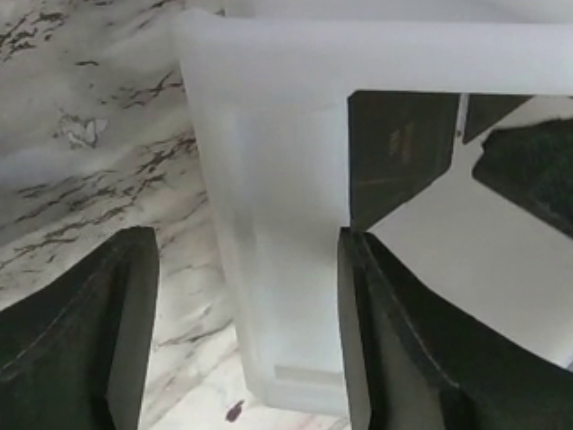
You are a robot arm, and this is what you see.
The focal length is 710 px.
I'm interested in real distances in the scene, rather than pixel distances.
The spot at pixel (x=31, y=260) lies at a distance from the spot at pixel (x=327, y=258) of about 2.5 inches.
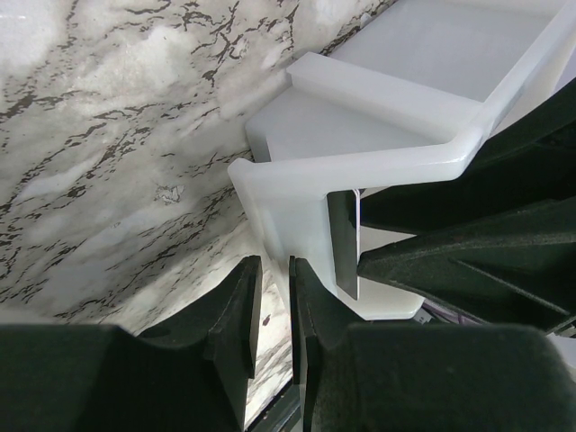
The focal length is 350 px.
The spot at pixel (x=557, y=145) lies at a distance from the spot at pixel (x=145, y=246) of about 6.2 inches.
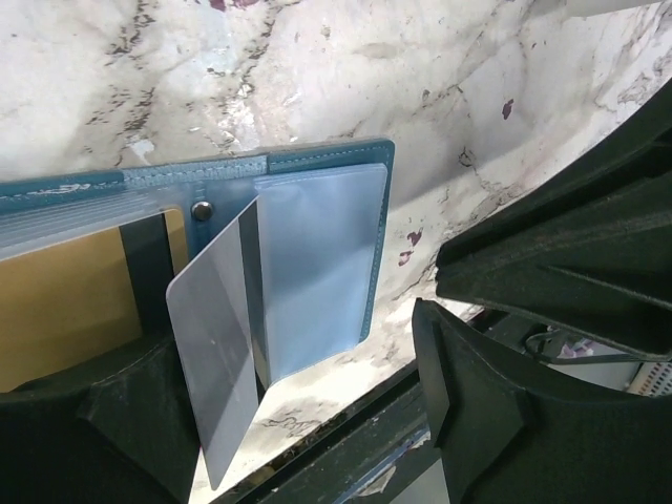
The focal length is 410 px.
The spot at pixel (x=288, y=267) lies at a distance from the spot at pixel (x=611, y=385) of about 29.7 inches.
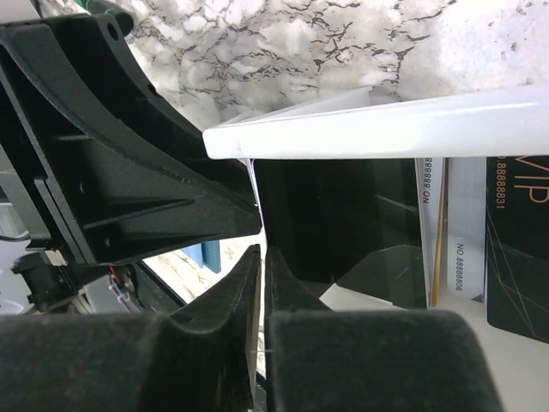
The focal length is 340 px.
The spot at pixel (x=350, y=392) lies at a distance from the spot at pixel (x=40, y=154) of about 5.5 inches.
